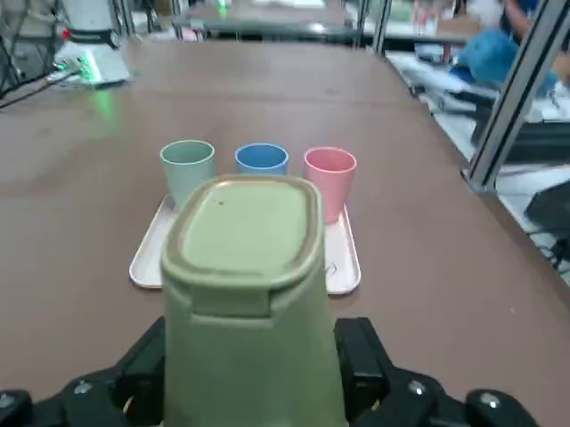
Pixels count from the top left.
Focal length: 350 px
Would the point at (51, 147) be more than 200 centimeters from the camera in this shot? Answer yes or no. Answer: no
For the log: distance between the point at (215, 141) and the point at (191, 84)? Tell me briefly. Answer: The point at (215, 141) and the point at (191, 84) sit about 43.0 centimeters from each other.
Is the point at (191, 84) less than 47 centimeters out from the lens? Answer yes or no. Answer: no
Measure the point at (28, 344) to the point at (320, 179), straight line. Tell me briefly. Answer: The straight-line distance between the point at (28, 344) and the point at (320, 179) is 39.9 centimeters.
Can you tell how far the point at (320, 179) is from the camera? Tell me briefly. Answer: The point at (320, 179) lies at roughly 49.4 centimeters from the camera.
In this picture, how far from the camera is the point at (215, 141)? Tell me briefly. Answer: From where the picture was taken, the point at (215, 141) is about 77.6 centimeters away.
